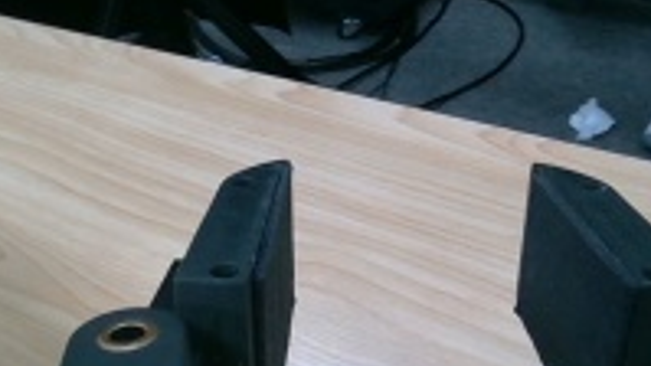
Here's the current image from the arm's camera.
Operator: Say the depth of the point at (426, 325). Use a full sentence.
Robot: Seen from the camera, the point at (426, 325) lies at a depth of 27.5 cm.
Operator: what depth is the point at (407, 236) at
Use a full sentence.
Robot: In this image, the depth of the point at (407, 236) is roughly 31.1 cm.
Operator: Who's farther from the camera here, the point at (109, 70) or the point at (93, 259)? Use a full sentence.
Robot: Given the point at (109, 70) and the point at (93, 259), the farther one from the lens is the point at (109, 70).
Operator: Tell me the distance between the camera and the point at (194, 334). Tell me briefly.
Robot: The depth of the point at (194, 334) is 7.4 cm.
